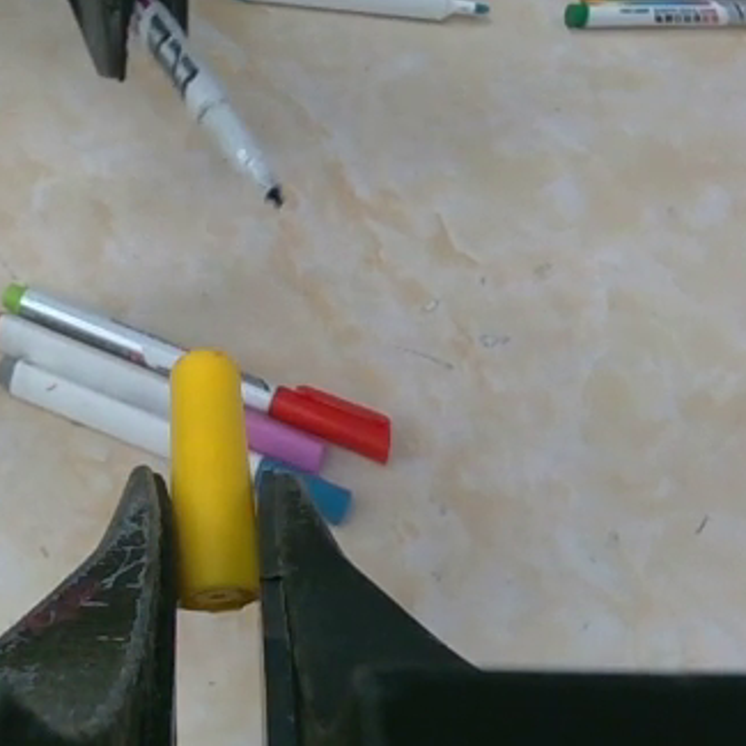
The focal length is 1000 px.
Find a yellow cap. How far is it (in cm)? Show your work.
Pixel: (212, 499)
Endpoints: (174, 483), (249, 477)
Size in the image = √((249 - 174)² + (483 - 477)²) = 75 px
Physical size ≈ 1.0 cm
Depth = focal length × physical size / size in the image = 1000 × 1.0 / 75 = 13.3 cm
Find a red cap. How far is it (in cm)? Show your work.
Pixel: (322, 414)
Endpoints: (275, 395), (390, 441)
Size in the image = √((390 - 275)² + (441 - 395)²) = 124 px
Physical size ≈ 4.0 cm
Depth = focal length × physical size / size in the image = 1000 × 4.0 / 124 = 32.3 cm
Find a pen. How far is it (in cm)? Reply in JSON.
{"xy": [159, 30], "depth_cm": 24.7}
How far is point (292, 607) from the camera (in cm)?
9.3
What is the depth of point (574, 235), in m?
0.377
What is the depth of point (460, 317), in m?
0.355
